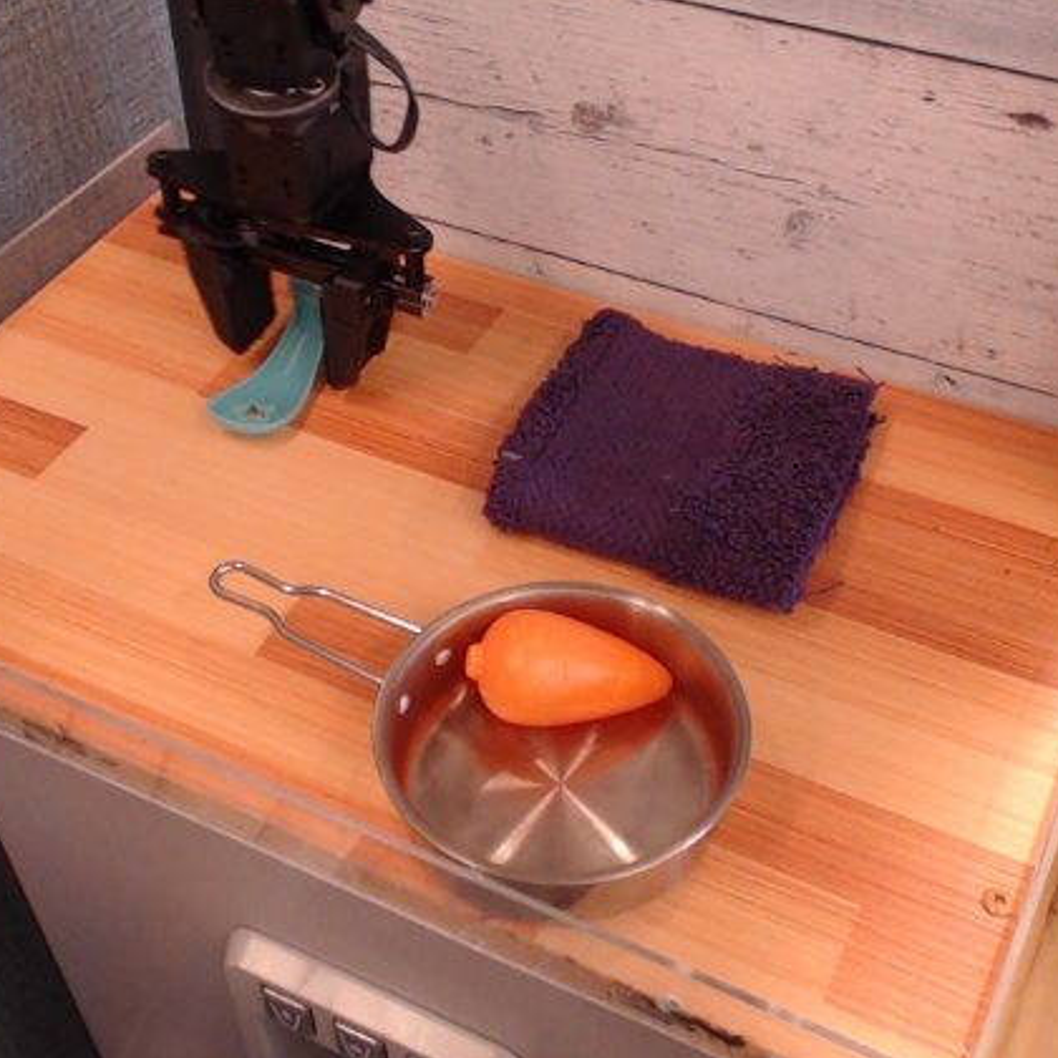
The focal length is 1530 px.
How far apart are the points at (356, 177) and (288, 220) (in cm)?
3.1
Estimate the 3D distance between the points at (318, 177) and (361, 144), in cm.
2.8
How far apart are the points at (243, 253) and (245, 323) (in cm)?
3.4
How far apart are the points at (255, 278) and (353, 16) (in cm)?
11.2
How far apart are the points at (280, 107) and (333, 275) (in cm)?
6.4
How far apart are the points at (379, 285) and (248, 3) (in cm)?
10.0
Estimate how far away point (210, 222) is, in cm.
51.2
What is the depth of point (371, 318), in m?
0.51
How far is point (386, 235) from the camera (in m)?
0.49
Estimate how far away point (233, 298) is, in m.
0.53
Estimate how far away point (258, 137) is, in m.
0.47
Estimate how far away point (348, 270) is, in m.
0.50
